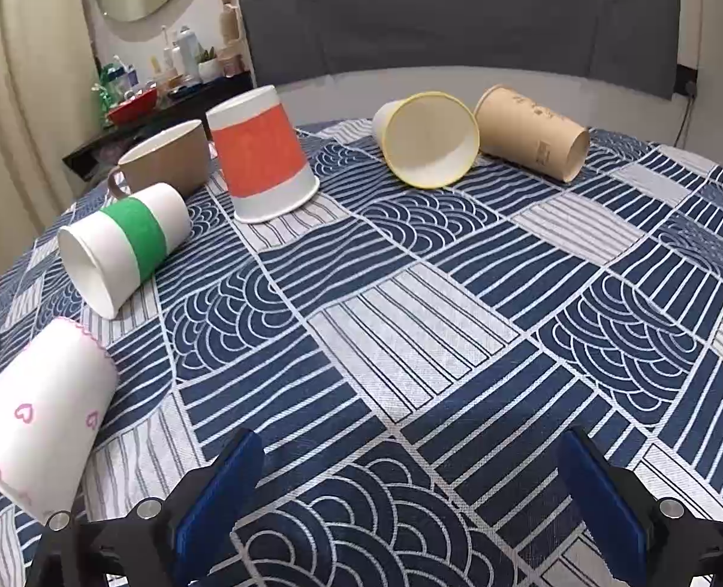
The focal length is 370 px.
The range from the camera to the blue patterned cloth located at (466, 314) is 172 millimetres.
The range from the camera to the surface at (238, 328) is 190 millimetres.
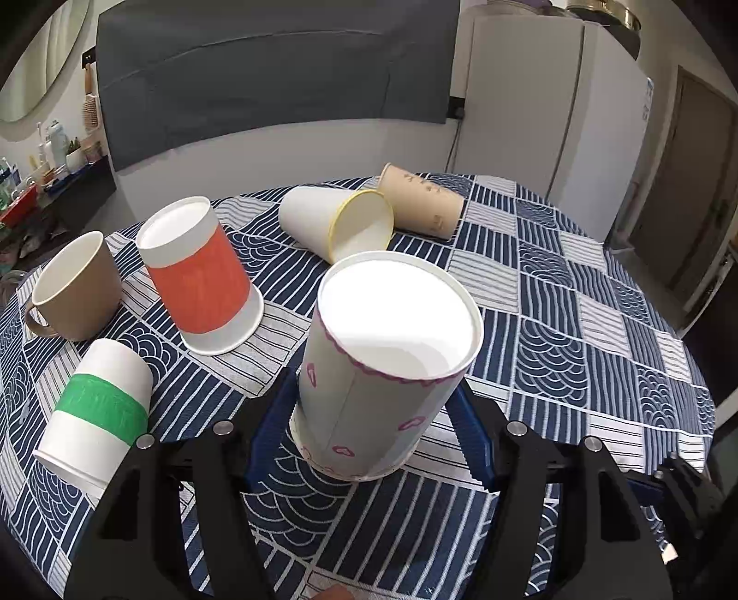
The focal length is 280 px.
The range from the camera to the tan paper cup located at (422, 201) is 262 millimetres.
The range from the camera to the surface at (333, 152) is 837 millimetres.
